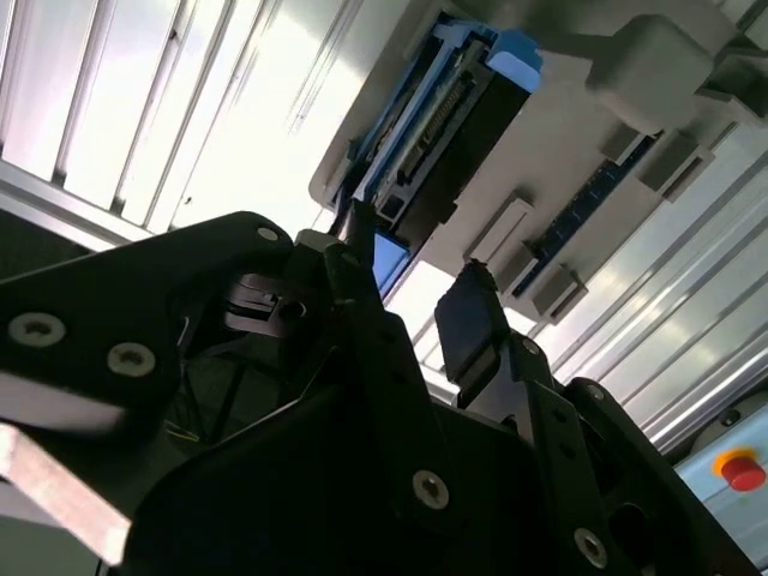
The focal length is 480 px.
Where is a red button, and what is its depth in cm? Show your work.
Location: (742, 473)
Opposite edges: (731, 486), (755, 462)
Size in pixels = √((755 - 731)² + (486 - 462)²) = 34 px
True size ≈ 2.7 cm
Depth = focal length × true size / size in pixels = 480 × 2.7 / 34 = 38.1 cm
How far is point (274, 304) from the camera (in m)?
0.103
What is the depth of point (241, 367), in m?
1.388
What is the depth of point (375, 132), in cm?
27.8
